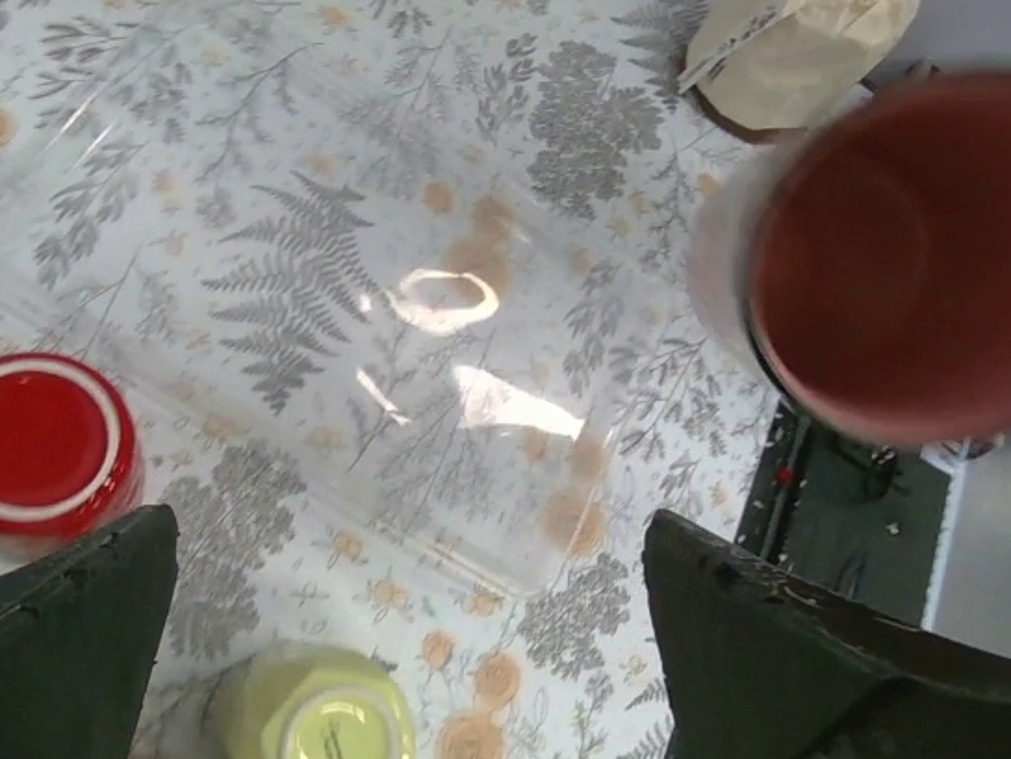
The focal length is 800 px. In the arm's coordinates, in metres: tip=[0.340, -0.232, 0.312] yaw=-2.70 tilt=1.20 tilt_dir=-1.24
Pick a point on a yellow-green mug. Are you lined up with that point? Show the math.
Yellow-green mug: pixel (310, 713)
Spot straight below the gripper: (248, 625)
Offset right in the picture: about 0.017 m
Offset up in the picture: about -0.040 m
Picture right, in the arm's axes = (cos(yaw), sin(yaw)) = (cos(-2.70), sin(-2.70)) = (-0.904, -0.427)
Picture up, in the arm's axes = (-sin(yaw), cos(yaw)) = (0.427, -0.904)
Move = offset right * picture right + offset up * picture up = 0.017 * (-0.904, -0.427) + (-0.040) * (0.427, -0.904) = (-0.032, 0.029) m
New position = tip + move = (0.340, -0.232) + (-0.032, 0.029) = (0.308, -0.203) m
Length of the move = sqrt((-0.032)^2 + 0.029^2) = 0.043 m
Lined up (within 0.02 m)? 0.043 >= 0.02, so no
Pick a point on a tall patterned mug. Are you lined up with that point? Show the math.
Tall patterned mug: pixel (928, 249)
Spot straight below the gripper: (248, 625)
Offset right in the picture: about 0.148 m
Offset up in the picture: about 0.085 m
Picture right, in the arm's axes = (cos(yaw), sin(yaw)) = (cos(-2.70), sin(-2.70)) = (-0.904, -0.427)
Picture up, in the arm's axes = (-sin(yaw), cos(yaw)) = (0.427, -0.904)
Move = offset right * picture right + offset up * picture up = 0.148 * (-0.904, -0.427) + 0.085 * (0.427, -0.904) = (-0.097, -0.140) m
New position = tip + move = (0.340, -0.232) + (-0.097, -0.140) = (0.243, -0.372) m
Length of the move = sqrt((-0.097)^2 + (-0.140)^2) = 0.170 m
Lined up (within 0.02 m)? 0.170 >= 0.02, so no
